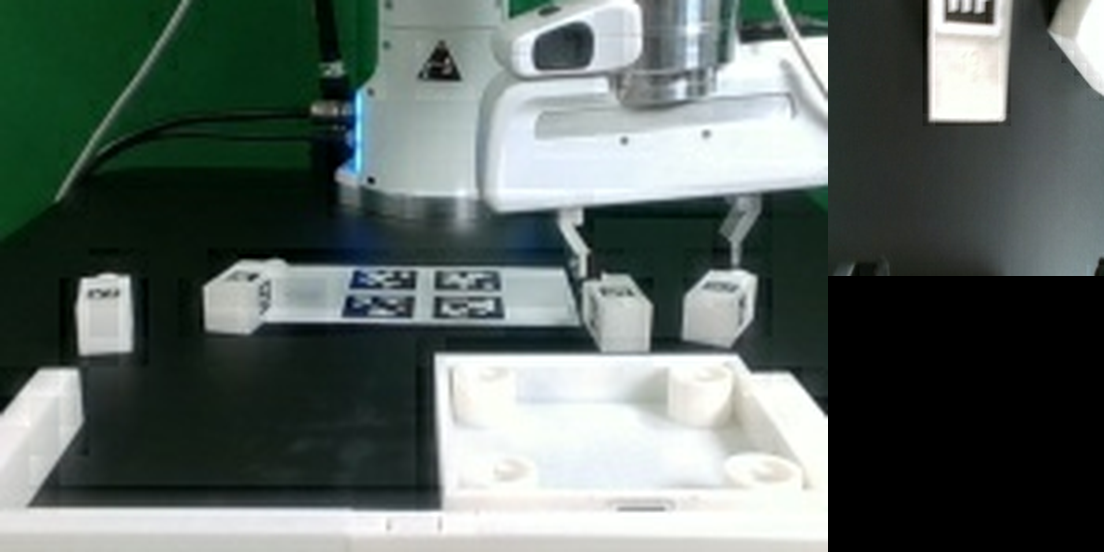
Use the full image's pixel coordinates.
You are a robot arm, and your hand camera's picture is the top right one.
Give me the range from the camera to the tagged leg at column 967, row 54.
Roughly 97 millimeters

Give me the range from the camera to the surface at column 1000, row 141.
Roughly 134 millimeters

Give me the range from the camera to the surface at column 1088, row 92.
Roughly 131 millimeters

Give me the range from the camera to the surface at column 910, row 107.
Roughly 130 millimeters

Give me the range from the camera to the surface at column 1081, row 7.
Roughly 99 millimeters

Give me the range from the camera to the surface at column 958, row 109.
Roughly 100 millimeters

